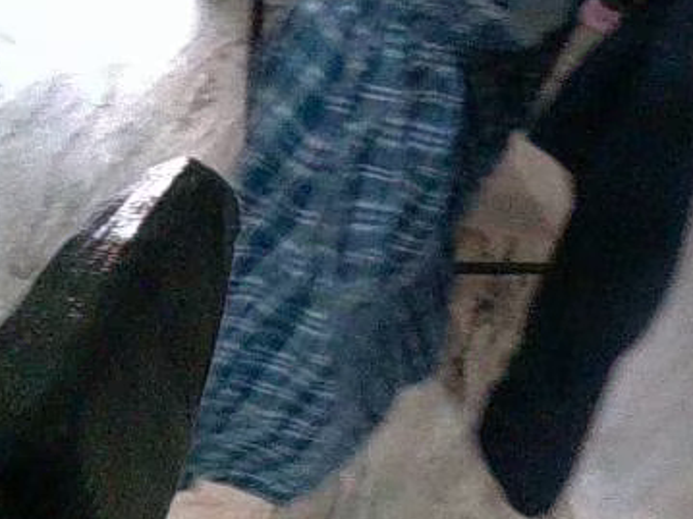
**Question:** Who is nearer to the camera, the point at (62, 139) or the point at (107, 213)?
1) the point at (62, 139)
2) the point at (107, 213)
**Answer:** 2)

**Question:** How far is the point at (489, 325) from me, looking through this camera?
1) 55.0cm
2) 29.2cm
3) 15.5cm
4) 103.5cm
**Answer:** 4)

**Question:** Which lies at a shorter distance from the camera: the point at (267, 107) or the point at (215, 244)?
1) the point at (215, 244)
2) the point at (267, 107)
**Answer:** 1)

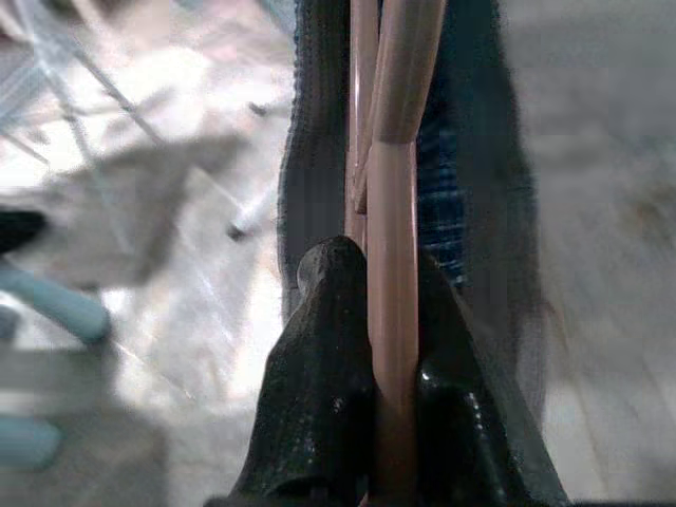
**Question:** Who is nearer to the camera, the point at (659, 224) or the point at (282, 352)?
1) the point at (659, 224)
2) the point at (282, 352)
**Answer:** 2)

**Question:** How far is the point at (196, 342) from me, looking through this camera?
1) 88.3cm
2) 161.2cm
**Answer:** 1)

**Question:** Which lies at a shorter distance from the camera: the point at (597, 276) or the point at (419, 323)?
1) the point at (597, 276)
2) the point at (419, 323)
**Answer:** 2)

